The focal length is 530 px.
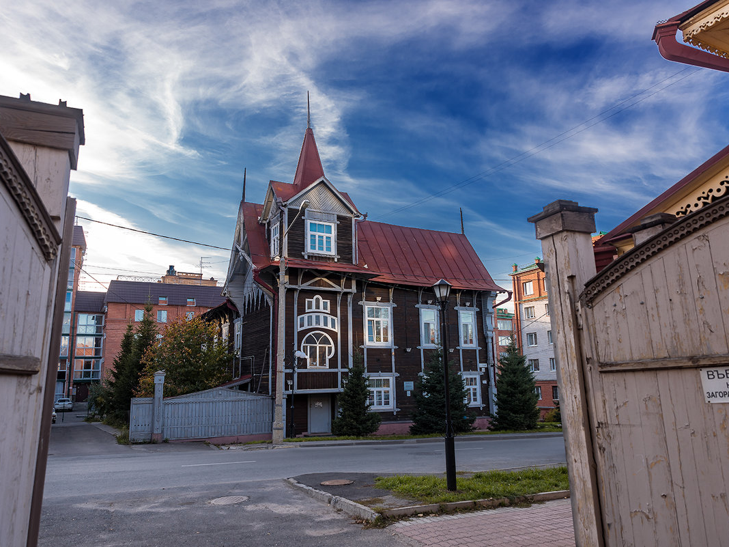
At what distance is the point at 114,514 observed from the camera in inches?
319

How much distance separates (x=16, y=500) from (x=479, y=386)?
28.8 m

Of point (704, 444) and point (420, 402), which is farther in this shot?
point (420, 402)

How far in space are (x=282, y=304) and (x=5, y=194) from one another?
61.3 feet

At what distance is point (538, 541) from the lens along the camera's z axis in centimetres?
631

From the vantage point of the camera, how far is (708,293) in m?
3.69

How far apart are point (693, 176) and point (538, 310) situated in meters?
49.2

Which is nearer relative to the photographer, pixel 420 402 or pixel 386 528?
pixel 386 528

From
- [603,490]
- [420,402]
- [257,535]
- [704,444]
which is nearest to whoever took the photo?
[704,444]

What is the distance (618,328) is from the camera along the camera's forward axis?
4.29 metres

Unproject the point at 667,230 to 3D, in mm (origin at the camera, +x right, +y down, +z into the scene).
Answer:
(2212, -314, 3899)

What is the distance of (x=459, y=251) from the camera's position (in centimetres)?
3376

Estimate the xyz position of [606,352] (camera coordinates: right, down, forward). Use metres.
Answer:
(1.98, 0.65, 4.37)

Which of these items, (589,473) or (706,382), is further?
(589,473)

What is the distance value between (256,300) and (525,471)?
1919 centimetres

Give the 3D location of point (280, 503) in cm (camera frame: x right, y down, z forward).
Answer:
(-138, 380, 880)

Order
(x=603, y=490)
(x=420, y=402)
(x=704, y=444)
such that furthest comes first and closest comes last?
(x=420, y=402) > (x=603, y=490) > (x=704, y=444)

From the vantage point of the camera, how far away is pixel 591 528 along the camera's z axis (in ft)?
14.5

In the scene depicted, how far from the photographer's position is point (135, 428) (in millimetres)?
22049

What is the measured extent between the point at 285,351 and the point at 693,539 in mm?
21768

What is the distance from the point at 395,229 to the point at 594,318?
28381mm

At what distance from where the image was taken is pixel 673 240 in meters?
3.90

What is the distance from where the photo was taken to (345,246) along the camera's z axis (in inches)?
1080
